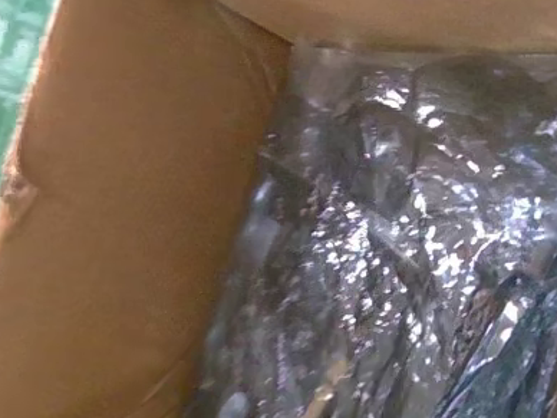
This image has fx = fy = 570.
How far off is the surface at (445, 319) from whoever took this picture? Answer: ~20 centimetres
Distance of the box walls located at (114, 249) from the lens? Answer: ~25 centimetres
Can you tell if the surface at (405, 43) is closer to the camera than the surface at (442, 388)? Yes or no? Answer: No
Tell me the distance from the viewpoint to the surface at (399, 303). Answer: ~21 centimetres
Please tell me the depth of the surface at (141, 216) as seen from the camera. Answer: ~26 centimetres
Could you estimate how far the surface at (467, 175) is from the camera? Answer: ~20 centimetres
What's the depth of the surface at (0, 341) in this frame? Answer: ~23 centimetres
